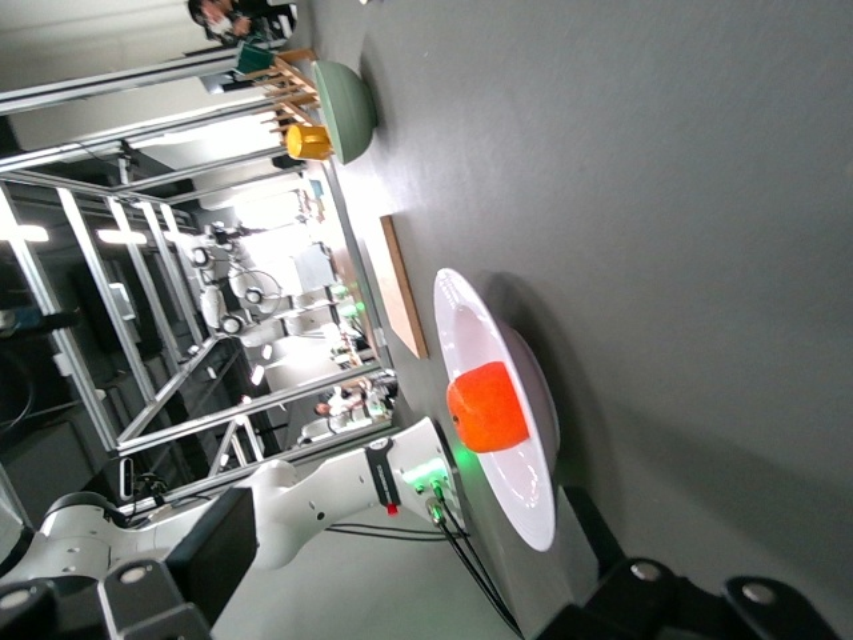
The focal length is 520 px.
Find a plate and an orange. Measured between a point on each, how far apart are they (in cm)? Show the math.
Plate: at (533, 515), depth ≈ 37.0 cm
Orange: at (485, 408), depth ≈ 36.2 cm
Gap in the image plane ≈ 8.6 cm
Depth gap = 37.0 − 36.2 = 0.8 cm
Straight-line distance = √(gap in the image plane² + depth gap²) = √(8.6² + 0.8²) = 8.6 cm
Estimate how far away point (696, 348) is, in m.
0.19
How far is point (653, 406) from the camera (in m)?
0.23
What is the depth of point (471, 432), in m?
0.37
